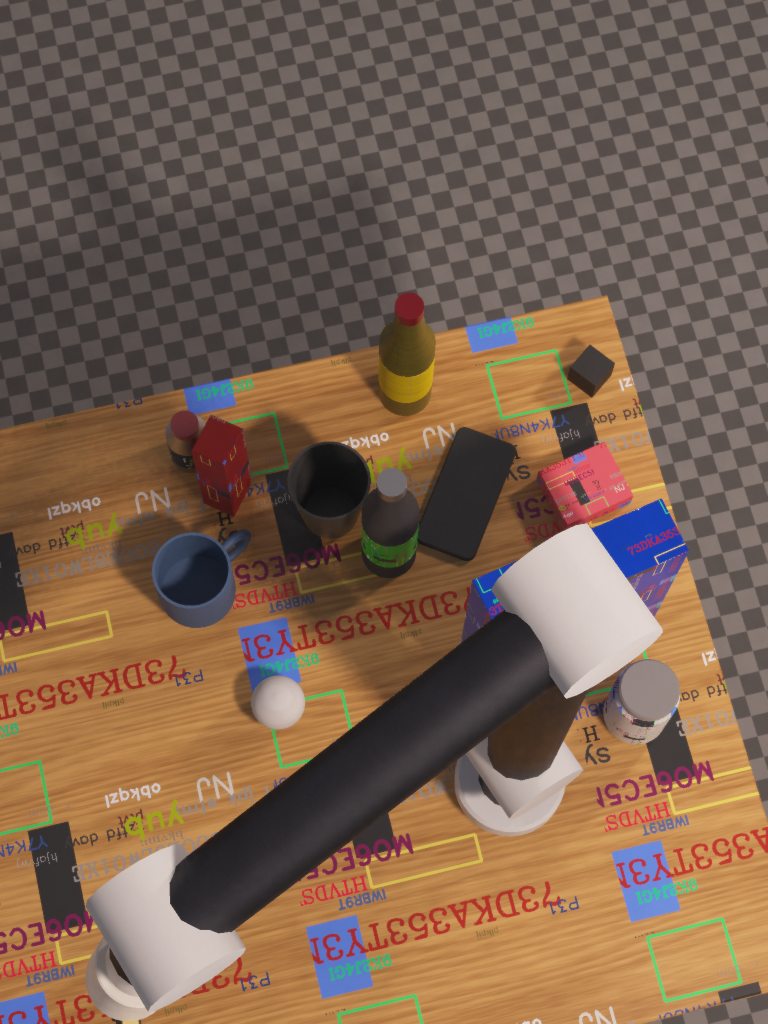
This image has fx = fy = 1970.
Input: Can you estimate how far point x=720, y=253 is from the jar at x=642, y=701? Use a full sentence.
Output: The real-world distance between the jar at x=642, y=701 and point x=720, y=253 is approximately 1.29 metres.
Input: How far into the scene is the box at x=222, y=465, counting from the camera? Use a full sentence.
Output: The photo places the box at x=222, y=465 at a depth of 2.01 metres.
Input: Report the depth value at the jar at x=642, y=701. Use a full sentence.
Output: In camera coordinates, the jar at x=642, y=701 has a depth of 1.99 metres.
Input: Please give distance of point x=116, y=283 from the ball at x=278, y=702. Use a full sentence.
Output: Taking depth into account, point x=116, y=283 and the ball at x=278, y=702 are 1.21 metres apart.
Input: Determine whether the ball at x=278, y=702 is positioned at a distance of less than 1.2 metres from the camera.
Output: No.
